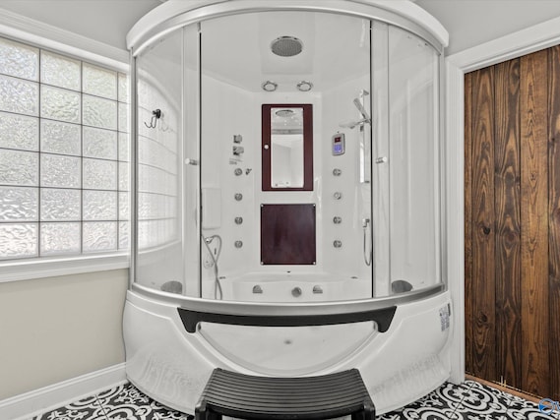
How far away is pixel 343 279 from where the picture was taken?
221 cm

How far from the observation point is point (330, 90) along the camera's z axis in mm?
2485

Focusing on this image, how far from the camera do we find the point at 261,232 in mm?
2589

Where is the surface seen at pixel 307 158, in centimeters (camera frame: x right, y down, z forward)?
(20, -37, 256)

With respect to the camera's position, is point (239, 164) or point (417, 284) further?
point (239, 164)

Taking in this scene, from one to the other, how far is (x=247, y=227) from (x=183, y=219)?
2.24ft

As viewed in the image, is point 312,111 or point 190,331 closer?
point 190,331

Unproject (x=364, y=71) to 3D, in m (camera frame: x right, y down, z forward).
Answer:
(0.50, -0.81, 2.05)

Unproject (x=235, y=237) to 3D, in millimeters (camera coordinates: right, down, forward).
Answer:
(-304, 190, 2417)

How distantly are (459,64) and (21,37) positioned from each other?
253 centimetres

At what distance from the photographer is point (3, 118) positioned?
192 cm

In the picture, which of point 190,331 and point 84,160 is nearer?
point 190,331

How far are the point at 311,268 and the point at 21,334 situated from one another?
172 cm

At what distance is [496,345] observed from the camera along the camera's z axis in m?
2.12

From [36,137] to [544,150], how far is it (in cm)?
285

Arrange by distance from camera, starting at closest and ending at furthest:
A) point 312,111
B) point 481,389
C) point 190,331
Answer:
1. point 190,331
2. point 481,389
3. point 312,111

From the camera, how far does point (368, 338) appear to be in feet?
5.80

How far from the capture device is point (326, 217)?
2.44 metres

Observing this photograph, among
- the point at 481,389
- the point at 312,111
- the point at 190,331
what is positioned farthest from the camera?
the point at 312,111

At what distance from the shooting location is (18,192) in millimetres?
1976

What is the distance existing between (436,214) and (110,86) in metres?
2.26

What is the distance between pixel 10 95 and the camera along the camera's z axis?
1956 millimetres

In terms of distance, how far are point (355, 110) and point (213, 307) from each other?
1459mm
